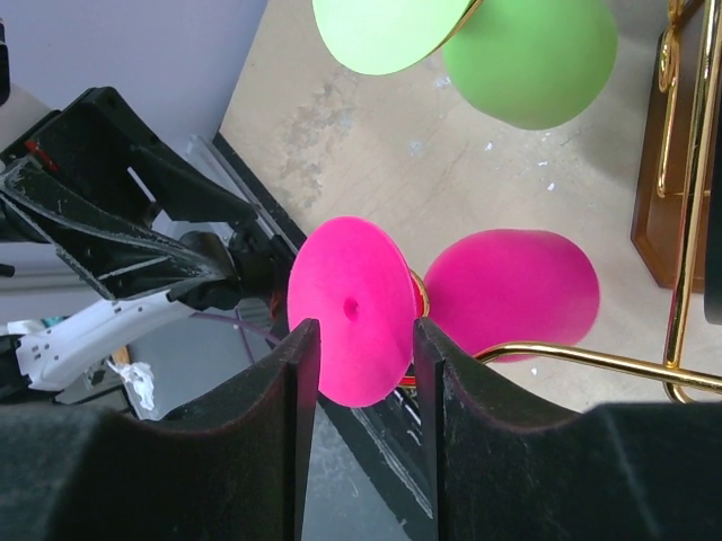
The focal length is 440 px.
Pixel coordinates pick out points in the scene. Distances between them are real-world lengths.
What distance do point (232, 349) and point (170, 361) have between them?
0.224m

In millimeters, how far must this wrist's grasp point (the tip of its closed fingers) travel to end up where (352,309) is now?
20

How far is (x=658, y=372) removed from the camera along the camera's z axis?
0.121m

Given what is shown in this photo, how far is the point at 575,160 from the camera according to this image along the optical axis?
1.201ft

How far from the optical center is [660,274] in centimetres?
32.1

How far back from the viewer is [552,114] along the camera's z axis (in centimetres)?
24.4

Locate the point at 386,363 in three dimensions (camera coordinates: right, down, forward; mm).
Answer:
(6, 31, 159)

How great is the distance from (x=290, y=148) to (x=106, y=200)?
1.108ft

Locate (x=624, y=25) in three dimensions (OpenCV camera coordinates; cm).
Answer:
(19.7, -19.4, 33.7)

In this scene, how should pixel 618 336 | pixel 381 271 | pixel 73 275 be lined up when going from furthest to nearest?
pixel 73 275, pixel 618 336, pixel 381 271

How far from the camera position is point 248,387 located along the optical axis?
0.087 metres

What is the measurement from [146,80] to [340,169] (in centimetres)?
32.6

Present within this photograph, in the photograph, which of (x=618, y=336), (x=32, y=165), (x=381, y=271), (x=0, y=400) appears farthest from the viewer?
(x=0, y=400)

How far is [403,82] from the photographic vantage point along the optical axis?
1.544 ft

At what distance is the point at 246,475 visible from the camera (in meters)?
0.062

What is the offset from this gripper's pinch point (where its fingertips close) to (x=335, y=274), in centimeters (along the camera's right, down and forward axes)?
(-1.2, -1.7, 2.1)

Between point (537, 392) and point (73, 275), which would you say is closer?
point (537, 392)

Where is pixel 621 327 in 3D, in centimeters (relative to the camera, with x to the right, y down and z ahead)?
(20.2, 4.1, 35.2)

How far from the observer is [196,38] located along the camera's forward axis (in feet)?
2.029

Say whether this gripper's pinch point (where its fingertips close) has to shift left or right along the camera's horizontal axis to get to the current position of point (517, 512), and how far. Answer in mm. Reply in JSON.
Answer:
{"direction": "right", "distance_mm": 20}

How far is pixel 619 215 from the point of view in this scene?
0.347m

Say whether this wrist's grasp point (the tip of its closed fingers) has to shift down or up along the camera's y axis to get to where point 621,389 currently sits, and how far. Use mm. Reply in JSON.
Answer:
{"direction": "down", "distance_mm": 75}

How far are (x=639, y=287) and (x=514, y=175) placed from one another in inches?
5.51

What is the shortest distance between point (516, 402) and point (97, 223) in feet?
0.844

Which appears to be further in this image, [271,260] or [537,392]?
[271,260]

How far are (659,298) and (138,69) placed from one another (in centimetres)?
67.2

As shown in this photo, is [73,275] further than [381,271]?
Yes
